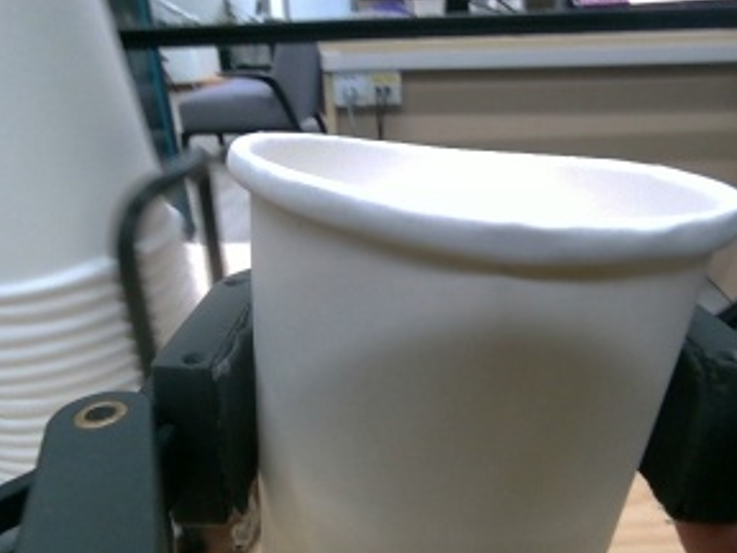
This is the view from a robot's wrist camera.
**Question:** I need to know which of pixel x=206, y=459 and pixel x=612, y=8 is farther from the camera.
[A] pixel x=206, y=459
[B] pixel x=612, y=8
**Answer:** B

**Question:** I need to know which of pixel x=500, y=101 and pixel x=374, y=520 is farther from the camera.
[A] pixel x=500, y=101
[B] pixel x=374, y=520
**Answer:** A

**Question:** Pixel x=80, y=480 is how far from the camera?
[A] 5.6 cm
[B] 2.7 cm
[C] 1.3 cm
[D] 11.8 cm
**Answer:** A

**Question:** i need the depth for pixel x=231, y=441
[A] 14.5 cm
[B] 10.3 cm
[C] 7.4 cm
**Answer:** C

**Question:** What's the depth to pixel x=293, y=382?
[A] 6.7 cm
[B] 4.0 cm
**Answer:** A

**Question:** Tell me how far it is between pixel x=206, y=459 and pixel x=500, y=101.
[A] 70.5 cm
[B] 143.7 cm
[C] 34.5 cm
**Answer:** B

